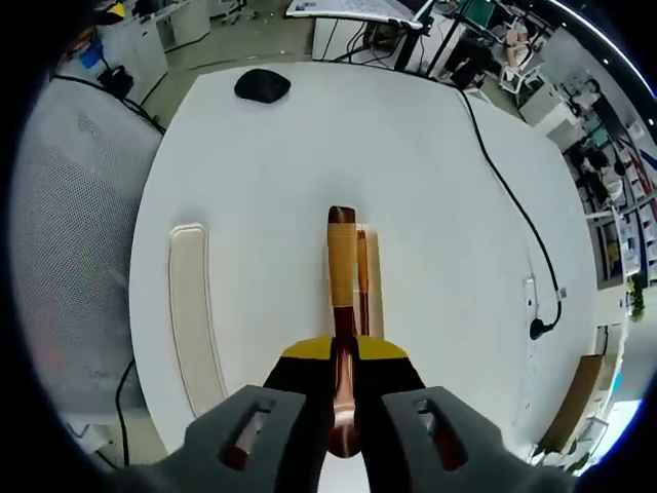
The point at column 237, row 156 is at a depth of 24.3 cm.
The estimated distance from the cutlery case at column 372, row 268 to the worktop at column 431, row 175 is 16.7 cm.
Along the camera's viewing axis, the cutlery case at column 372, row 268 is 21.1 cm out.
